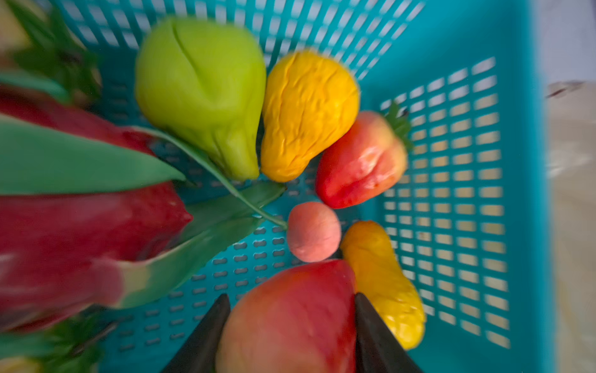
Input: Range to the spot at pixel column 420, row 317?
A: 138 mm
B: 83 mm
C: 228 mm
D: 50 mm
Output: A
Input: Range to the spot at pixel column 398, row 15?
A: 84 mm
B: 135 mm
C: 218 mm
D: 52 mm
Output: B
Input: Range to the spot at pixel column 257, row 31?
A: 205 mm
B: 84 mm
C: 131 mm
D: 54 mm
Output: C
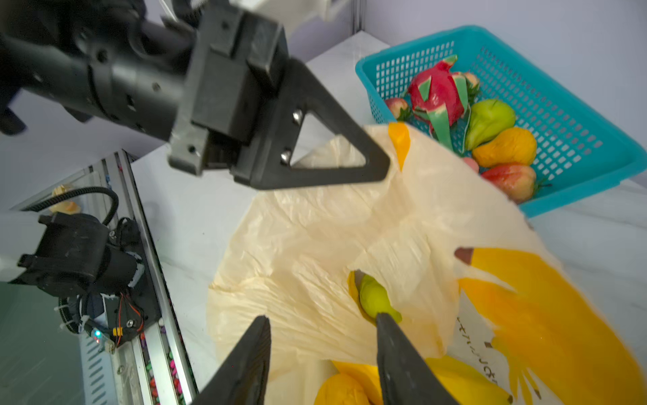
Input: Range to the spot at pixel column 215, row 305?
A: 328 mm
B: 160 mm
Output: B
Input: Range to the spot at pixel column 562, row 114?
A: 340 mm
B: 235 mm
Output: A
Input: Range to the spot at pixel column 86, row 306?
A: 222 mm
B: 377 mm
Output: B
